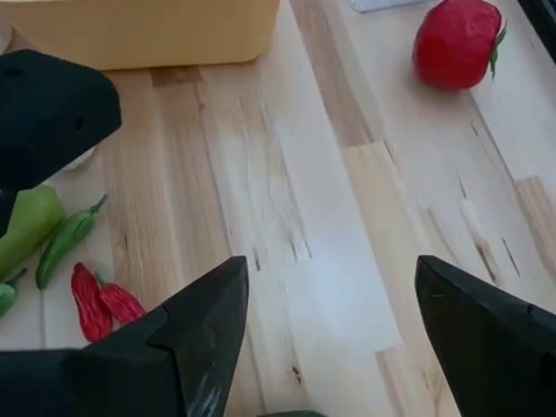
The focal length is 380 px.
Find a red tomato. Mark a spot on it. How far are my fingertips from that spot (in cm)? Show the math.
Where the fingertips would meet: at (336, 274), depth ≈ 10.9 cm
Red tomato: at (457, 40), depth ≈ 27.6 cm
Forward = object depth - fingertip depth = 27.6 - 10.9 = 16.7 cm
Right of the fingertips ≈ 10.6 cm
Down from the fingertips ≈ -14.4 cm
Total distance = sqrt(forward^2 + right^2 + down^2) = sqrt(16.7^2 + 10.6^2 + (-14.4)^2) = 24.5 cm
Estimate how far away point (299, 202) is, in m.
0.279
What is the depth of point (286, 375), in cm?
23.7
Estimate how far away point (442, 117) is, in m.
0.318
